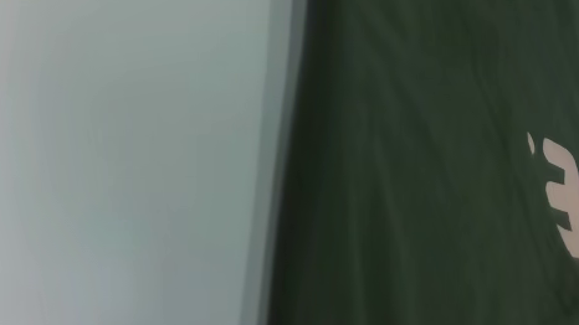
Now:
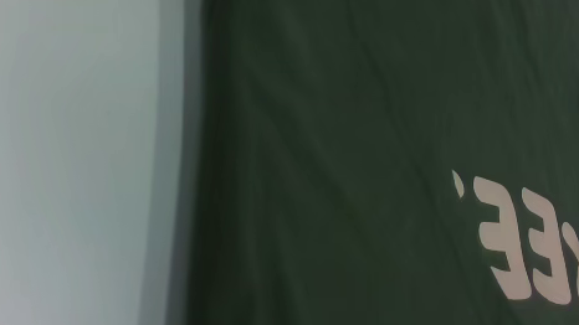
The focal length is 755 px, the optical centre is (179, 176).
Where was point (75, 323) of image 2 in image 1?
[198, 209]
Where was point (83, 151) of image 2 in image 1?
[209, 57]
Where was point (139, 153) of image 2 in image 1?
[256, 66]
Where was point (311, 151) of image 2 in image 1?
[406, 87]
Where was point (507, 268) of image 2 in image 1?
[569, 228]
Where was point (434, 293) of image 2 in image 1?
[506, 238]
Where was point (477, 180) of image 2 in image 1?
[546, 142]
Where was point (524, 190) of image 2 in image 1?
out of view
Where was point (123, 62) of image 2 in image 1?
out of view
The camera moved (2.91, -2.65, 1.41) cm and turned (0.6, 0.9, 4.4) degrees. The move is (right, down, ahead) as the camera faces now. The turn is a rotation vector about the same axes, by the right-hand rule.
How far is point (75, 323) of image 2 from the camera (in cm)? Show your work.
Match in image 1: (198, 209)
Lens distortion: small
Without the rotation = (198, 209) rotated by (-0.6, -0.9, -4.4) degrees = (189, 216)
Shift in x = 189 − 75 = 114 px
Pixels from centre = 189 − 179 = 10 px
Depth = (focal length × move right − pixels from centre × move ahead) ÷ shift = (755 × 2.91 − 10 × 1.41) ÷ 114 = (2197.05 − 14.1) ÷ 114 = 2182.95 ÷ 114 = 19.1 cm
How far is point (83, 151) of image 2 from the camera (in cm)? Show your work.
Match in image 1: (209, 57)
Lens distortion: small
Without the rotation = (209, 57) rotated by (-0.6, -0.9, -4.4) degrees = (188, 64)
Shift in x = 188 − 83 = 105 px
Pixels from centre = 188 − 179 = 9 px
Depth = (focal length × move right − pixels from centre × move ahead) ÷ shift = (755 × 2.91 − 9 × 1.41) ÷ 105 = (2197.05 − 12.69) ÷ 105 = 2184.36 ÷ 105 = 20.8 cm
